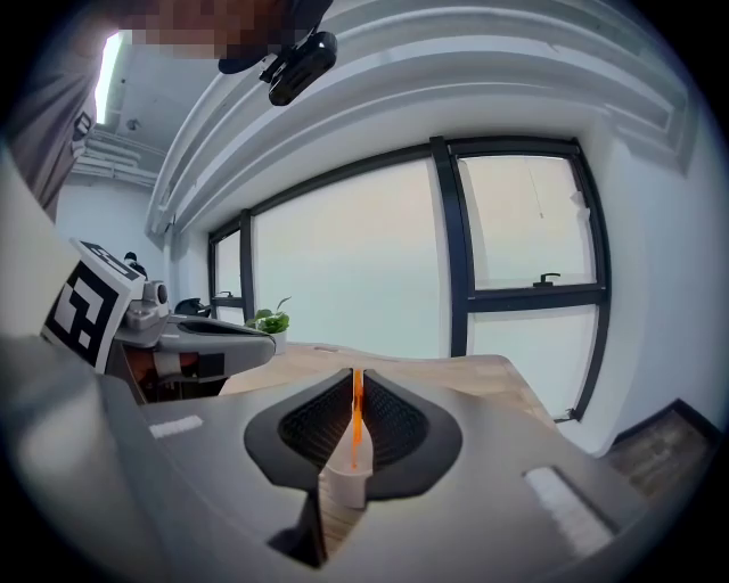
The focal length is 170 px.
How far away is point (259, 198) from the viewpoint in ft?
3.907

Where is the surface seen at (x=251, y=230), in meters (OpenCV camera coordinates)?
(-1.035, -0.529, 1.362)

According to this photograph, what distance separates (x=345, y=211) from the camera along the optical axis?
101.2 centimetres

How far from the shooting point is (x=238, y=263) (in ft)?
4.755

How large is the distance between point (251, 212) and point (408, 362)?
170.8cm

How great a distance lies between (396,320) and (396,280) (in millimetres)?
219

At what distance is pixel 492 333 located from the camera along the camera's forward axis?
72.2cm

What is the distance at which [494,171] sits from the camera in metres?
0.654

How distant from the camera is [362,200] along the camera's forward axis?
3.170 ft

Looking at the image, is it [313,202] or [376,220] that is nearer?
[376,220]

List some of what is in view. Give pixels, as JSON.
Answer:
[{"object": "cup", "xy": [341, 486]}, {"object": "star stick", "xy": [355, 416]}]

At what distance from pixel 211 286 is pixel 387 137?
90.76 inches

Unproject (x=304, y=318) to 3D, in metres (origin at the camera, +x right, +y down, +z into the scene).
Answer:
(-0.427, 0.212, 1.178)

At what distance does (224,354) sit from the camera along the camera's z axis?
0.312 ft

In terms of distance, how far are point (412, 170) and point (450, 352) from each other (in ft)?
3.256

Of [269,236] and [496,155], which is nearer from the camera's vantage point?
[496,155]

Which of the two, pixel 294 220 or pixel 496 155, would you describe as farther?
pixel 294 220

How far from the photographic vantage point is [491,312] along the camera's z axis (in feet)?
2.367
